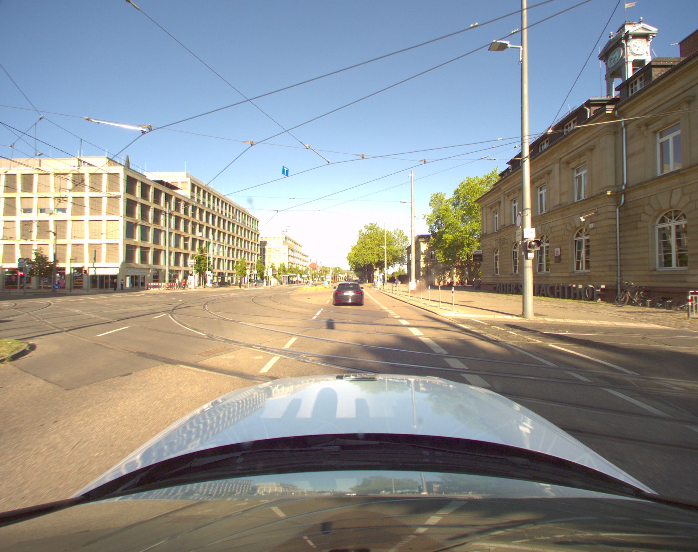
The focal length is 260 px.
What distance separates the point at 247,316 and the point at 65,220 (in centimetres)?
5278

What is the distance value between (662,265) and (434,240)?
4004 centimetres

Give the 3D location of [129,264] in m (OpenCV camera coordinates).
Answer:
(-36.66, -1.70, 42.76)

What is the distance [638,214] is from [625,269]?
276 cm

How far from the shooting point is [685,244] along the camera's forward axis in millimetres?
11174

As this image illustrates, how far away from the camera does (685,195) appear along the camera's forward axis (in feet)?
36.7

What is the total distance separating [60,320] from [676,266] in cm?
2638

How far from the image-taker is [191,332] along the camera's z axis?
7.63 meters

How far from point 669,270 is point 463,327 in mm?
11597

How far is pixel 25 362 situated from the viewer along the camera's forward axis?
492 centimetres

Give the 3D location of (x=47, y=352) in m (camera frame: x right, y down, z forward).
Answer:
(-6.59, 1.66, 5.61)

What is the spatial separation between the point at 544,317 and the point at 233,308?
14.3 meters

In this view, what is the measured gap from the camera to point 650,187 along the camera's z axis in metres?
12.5

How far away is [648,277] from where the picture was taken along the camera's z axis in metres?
12.6

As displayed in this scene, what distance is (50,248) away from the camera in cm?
4156

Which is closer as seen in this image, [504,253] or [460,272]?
[504,253]

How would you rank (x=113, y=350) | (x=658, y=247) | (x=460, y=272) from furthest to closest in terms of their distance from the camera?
(x=460, y=272), (x=658, y=247), (x=113, y=350)

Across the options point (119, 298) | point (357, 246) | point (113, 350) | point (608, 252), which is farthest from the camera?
point (357, 246)

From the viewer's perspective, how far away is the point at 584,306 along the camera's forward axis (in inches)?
490

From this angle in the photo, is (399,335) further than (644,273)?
No

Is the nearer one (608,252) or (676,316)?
(676,316)

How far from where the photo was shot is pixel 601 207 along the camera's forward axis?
1451 cm

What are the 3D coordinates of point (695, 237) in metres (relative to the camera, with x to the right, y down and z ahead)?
(14.20, -1.53, 10.86)
